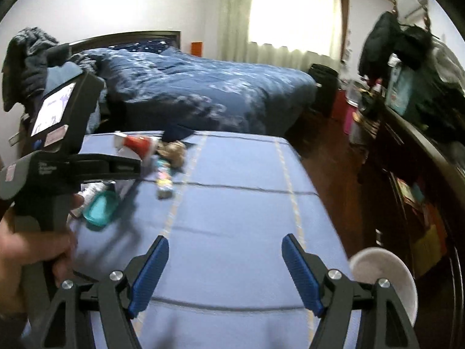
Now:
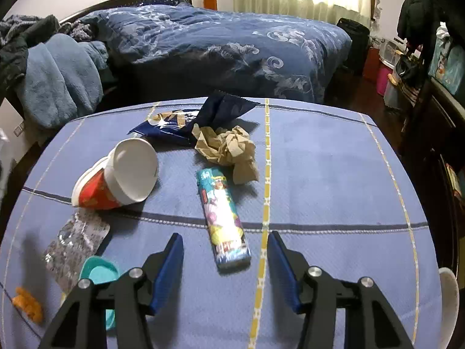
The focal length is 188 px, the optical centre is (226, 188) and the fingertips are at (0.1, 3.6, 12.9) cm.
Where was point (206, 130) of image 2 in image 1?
[163, 143]
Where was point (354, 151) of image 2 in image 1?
[256, 156]
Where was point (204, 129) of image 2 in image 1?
[162, 143]
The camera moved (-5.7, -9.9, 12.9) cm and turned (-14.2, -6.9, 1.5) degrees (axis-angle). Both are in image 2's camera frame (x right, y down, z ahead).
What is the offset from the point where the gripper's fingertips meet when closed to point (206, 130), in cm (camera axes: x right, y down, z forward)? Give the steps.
In image 1: (163, 143)
Lens distortion: too large to triangulate
Depth ≈ 15.9 cm
Right of the camera ≈ -1.8 cm
Down from the camera ≈ -5.1 cm
Offset = (right, down, depth) - fingertips = (-1.8, -5.1, 15.9) - (0.1, 3.6, 12.9) = (-1.9, -8.7, 3.0) cm
Between the fingers? no
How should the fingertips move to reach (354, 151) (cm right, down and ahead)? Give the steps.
In image 1: (256, 156)
Lens distortion: too large to triangulate
Depth ≈ 17.6 cm
Right of the camera ≈ 14.7 cm
Down from the camera ≈ -4.2 cm
Offset = (right, down, depth) - fingertips = (14.7, -4.2, 17.6) - (0.1, 3.6, 12.9) = (14.6, -7.8, 4.7) cm
Between the fingers? no
